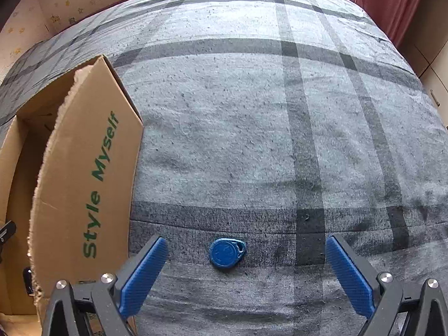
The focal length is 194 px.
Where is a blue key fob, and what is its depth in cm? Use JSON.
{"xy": [226, 252], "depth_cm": 16.0}
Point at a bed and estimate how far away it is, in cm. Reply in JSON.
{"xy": [251, 119], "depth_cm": 21.4}
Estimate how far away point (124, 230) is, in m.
0.153
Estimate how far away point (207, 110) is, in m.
0.216
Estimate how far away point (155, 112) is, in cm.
21.3
